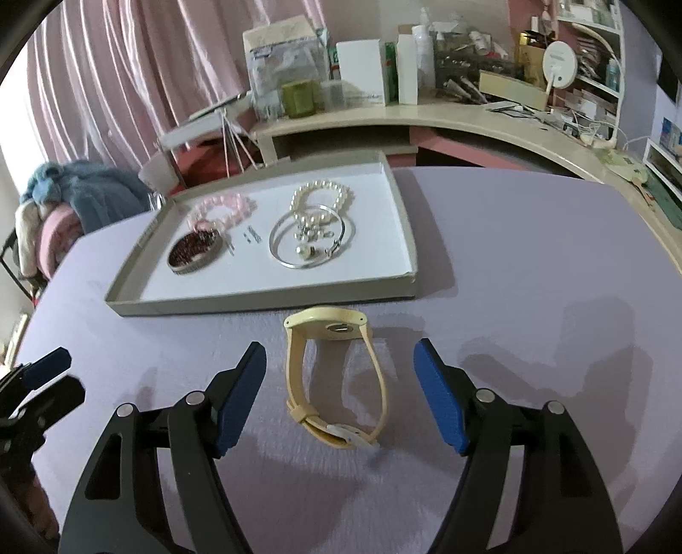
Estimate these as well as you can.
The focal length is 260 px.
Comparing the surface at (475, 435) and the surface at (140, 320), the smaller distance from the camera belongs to the surface at (475, 435).
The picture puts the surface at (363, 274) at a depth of 19.7 cm.
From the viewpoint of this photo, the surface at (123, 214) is 78.5 cm away.
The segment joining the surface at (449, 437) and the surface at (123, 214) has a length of 121.2 cm.
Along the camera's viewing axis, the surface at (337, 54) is 47.2 cm out.
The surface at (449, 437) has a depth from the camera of 6.8 cm.
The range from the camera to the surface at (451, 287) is 17.8 cm.
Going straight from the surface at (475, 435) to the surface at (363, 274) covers 14.8 cm.
